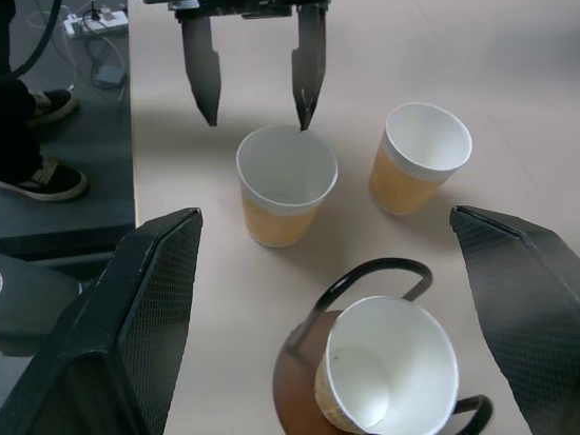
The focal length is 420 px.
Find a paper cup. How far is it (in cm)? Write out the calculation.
Location: (287, 166)
Edges: (287, 126), (287, 245)
Size in the image = 245 - 126 = 119 px
Actual size ≈ 9.7 cm
Distance from the camera = focal length · actual size / size in the image = 420 · 9.7 / 119 = 34.2 cm
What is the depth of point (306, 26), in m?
0.244
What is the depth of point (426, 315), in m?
0.235
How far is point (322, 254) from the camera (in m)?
0.352
